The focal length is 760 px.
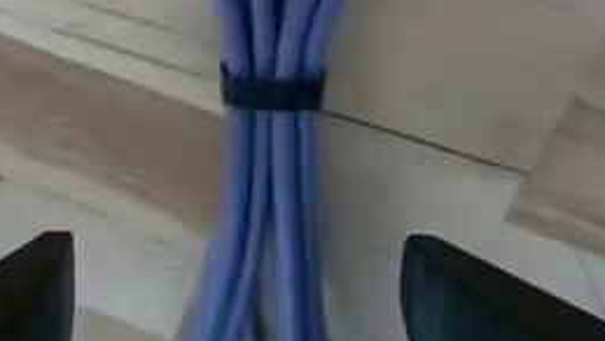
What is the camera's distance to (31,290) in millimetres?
80

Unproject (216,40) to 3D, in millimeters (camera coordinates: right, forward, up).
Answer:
(-13, 111, 19)

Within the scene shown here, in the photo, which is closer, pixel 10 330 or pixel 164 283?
pixel 10 330

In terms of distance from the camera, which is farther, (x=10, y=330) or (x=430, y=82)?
(x=430, y=82)

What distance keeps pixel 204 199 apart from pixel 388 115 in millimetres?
32

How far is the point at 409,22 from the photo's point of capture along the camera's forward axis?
0.357ft

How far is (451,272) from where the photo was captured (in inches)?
3.73

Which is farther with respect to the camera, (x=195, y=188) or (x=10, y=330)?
(x=195, y=188)

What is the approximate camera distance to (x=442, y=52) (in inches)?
4.33

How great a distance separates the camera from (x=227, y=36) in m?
0.10

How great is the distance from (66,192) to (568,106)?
0.08 meters

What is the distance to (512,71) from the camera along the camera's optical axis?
0.363ft

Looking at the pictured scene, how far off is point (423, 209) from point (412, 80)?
21 mm

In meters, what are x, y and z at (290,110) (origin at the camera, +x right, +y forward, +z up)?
(-0.002, 0.106, 0.008)

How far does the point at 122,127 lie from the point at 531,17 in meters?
0.06

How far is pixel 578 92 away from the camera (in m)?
0.11

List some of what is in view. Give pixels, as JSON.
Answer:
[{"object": "purple cable", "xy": [269, 122]}]

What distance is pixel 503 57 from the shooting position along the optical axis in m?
0.11
